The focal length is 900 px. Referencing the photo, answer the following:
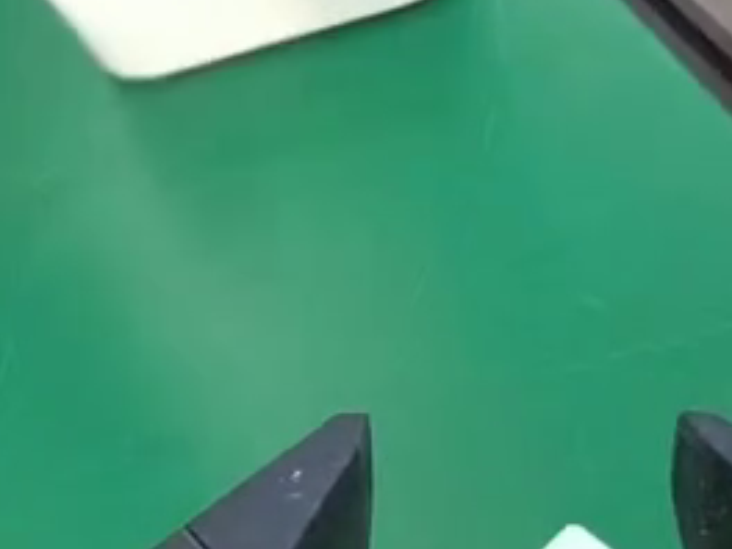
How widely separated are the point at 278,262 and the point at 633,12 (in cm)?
13.5

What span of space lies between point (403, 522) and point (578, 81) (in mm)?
135

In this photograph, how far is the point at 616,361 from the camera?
0.196 m

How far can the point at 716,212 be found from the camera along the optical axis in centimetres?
21.3

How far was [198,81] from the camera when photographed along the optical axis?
0.951 ft

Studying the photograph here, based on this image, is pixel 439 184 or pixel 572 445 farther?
pixel 439 184

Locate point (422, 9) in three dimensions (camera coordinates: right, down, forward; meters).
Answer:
(0.018, -0.083, 0.286)

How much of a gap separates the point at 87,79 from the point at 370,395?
0.532ft

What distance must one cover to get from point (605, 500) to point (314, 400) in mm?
70

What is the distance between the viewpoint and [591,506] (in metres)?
0.178

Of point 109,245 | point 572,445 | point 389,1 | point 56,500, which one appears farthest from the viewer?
point 389,1

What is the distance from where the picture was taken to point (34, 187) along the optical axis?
278 millimetres

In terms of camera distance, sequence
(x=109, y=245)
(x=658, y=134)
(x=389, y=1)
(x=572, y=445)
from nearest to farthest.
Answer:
1. (x=572, y=445)
2. (x=658, y=134)
3. (x=109, y=245)
4. (x=389, y=1)

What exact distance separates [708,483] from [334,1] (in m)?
0.217

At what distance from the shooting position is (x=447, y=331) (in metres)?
0.212

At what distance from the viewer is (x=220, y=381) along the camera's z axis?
21.9 cm

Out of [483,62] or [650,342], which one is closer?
[650,342]

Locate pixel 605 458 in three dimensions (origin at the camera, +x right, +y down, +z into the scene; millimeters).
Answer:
(50, 39, 183)

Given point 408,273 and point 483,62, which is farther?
point 483,62

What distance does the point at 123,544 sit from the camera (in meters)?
0.199

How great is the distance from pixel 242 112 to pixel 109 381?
0.307 feet

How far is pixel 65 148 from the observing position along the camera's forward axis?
28.5 cm

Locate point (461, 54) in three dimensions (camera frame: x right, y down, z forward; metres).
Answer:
(0.029, -0.065, 0.269)
